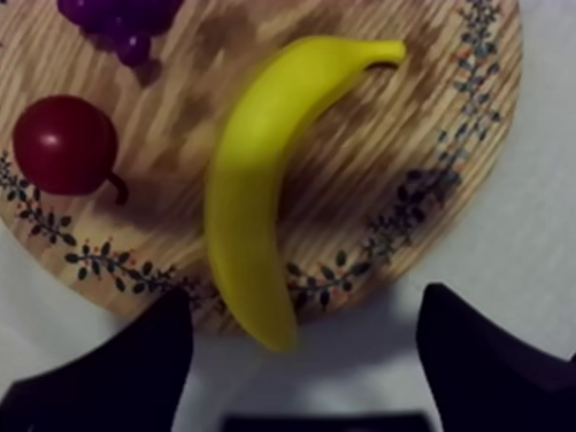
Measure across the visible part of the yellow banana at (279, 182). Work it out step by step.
Real size ≈ 13.3 cm
Edge pixels: (229, 310), (336, 37)
Apparent size = √((336 − 229)² + (310 − 37)²) = 293 px
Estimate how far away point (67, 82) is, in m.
0.219
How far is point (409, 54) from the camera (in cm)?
21.4
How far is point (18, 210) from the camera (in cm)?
22.2
